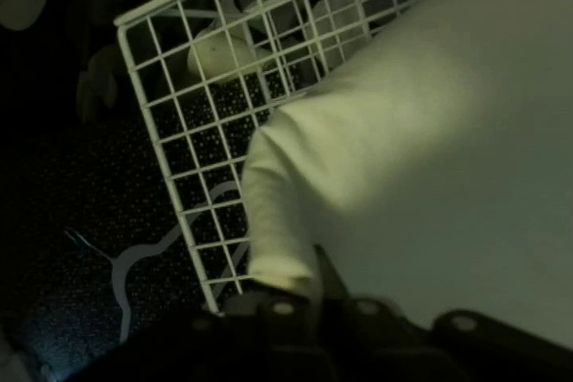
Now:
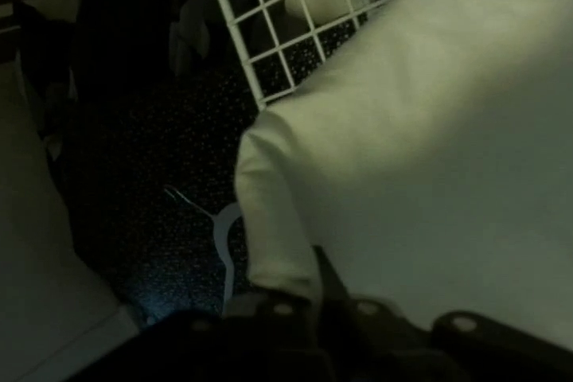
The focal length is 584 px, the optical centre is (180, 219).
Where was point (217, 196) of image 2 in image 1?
[117, 239]
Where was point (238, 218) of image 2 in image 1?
[136, 261]
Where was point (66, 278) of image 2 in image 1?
out of view
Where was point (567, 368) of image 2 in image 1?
on the gripper
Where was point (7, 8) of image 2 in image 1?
out of view
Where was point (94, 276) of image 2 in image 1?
out of view
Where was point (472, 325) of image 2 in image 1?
on the gripper
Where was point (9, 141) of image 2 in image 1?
out of view
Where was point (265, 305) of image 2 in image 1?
on the gripper
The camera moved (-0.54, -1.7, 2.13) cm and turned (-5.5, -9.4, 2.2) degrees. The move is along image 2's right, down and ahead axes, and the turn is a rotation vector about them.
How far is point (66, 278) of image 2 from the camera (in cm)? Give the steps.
Same point in image 1: out of view, so can't triangulate
Depth ≈ 137.8 cm
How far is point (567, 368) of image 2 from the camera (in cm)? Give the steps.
Same point in image 1: it moves with the camera, so can't triangulate
Depth ≈ 10.4 cm
